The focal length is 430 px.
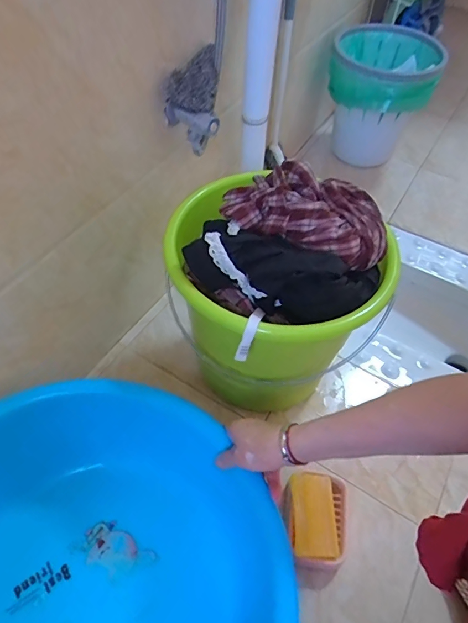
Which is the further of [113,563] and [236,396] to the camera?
[236,396]

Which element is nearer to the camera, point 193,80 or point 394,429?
point 394,429

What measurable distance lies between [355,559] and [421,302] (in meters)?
0.613

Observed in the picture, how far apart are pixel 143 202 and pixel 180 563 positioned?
0.538 m

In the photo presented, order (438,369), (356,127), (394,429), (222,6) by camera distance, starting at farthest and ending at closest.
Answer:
(356,127), (438,369), (222,6), (394,429)

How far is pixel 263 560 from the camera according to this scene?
0.508 m

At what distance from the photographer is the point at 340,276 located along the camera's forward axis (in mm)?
498

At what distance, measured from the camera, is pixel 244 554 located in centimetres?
54.7

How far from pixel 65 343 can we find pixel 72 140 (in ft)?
1.039

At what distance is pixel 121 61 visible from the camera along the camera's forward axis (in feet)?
1.737

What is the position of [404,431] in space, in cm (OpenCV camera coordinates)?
(16.1, 11.4, 40.4)

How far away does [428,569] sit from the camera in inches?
14.17

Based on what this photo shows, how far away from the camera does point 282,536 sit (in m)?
0.483

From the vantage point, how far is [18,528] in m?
0.601

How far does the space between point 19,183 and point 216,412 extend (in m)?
0.467

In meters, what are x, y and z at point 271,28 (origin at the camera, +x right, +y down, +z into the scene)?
(0.058, -0.431, 0.647)

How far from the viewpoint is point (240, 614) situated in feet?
1.694

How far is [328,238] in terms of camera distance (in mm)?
526

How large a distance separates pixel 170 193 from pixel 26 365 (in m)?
0.367

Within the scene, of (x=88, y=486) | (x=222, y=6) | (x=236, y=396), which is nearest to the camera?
(x=222, y=6)

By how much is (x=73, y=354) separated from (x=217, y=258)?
346 mm

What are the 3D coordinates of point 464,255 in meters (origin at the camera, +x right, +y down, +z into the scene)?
(0.554, -0.135, 1.022)

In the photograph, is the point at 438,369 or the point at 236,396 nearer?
the point at 236,396
